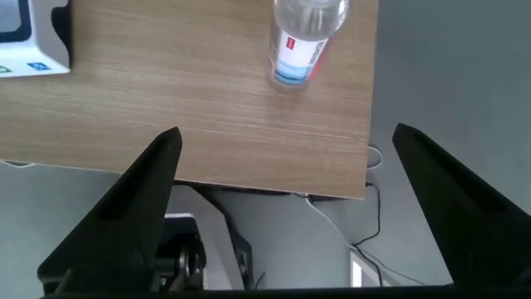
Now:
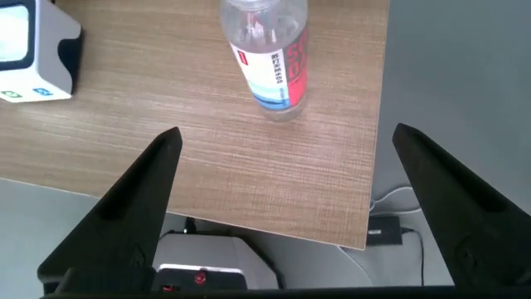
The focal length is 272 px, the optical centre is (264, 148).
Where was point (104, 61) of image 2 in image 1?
[99, 31]
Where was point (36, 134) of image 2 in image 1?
[32, 111]
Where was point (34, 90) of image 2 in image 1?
[29, 64]
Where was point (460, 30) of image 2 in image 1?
[414, 0]
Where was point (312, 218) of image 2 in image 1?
[321, 178]
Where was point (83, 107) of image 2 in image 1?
[82, 82]
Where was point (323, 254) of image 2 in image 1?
[295, 211]
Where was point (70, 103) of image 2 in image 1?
[68, 77]
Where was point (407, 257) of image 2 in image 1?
[366, 207]
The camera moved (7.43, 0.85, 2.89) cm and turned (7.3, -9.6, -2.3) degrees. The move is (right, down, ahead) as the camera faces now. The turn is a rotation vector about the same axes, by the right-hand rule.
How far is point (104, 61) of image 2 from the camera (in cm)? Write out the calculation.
In image 1: (99, 31)
Lens distortion: small
Corrected for the turn = (99, 31) rotated by (-7.3, 9.6, 2.3) degrees = (165, 73)
Shift in x = 165 - 104 = 61 px
Pixels from centre = 165 - 264 = -99 px
Depth = (focal length * move right - pixels from centre * move ahead) / shift = (272 * 7.43 - (-99) * 2.89) / 61 = (2020.96 - (-286.11)) / 61 = 2307.07 / 61 = 37.8 cm
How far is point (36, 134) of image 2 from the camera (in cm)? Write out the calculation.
In image 1: (32, 111)
Lens distortion: small
Corrected for the turn = (32, 111) rotated by (-7.3, 9.6, 2.3) degrees = (104, 141)
Shift in x = 104 - 36 = 68 px
Pixels from centre = 104 - 264 = -160 px
Depth = (focal length * move right - pixels from centre * move ahead) / shift = (272 * 7.43 - (-160) * 2.89) / 68 = (2020.96 - (-462.4)) / 68 = 2483.36 / 68 = 36.5 cm
